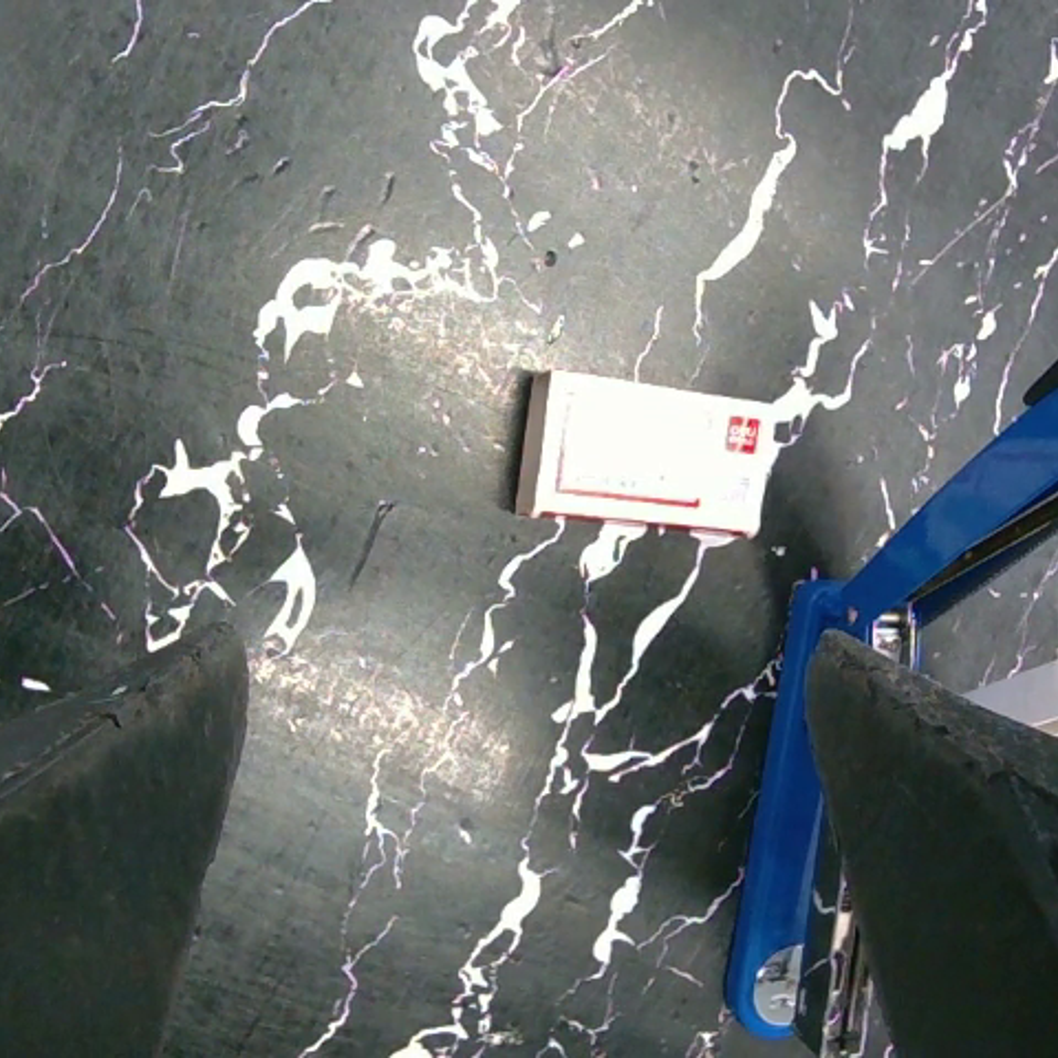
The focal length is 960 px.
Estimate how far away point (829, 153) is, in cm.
27.8
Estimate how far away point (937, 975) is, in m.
0.100
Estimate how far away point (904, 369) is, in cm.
29.8
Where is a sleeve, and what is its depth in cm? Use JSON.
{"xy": [644, 450], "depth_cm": 25.7}
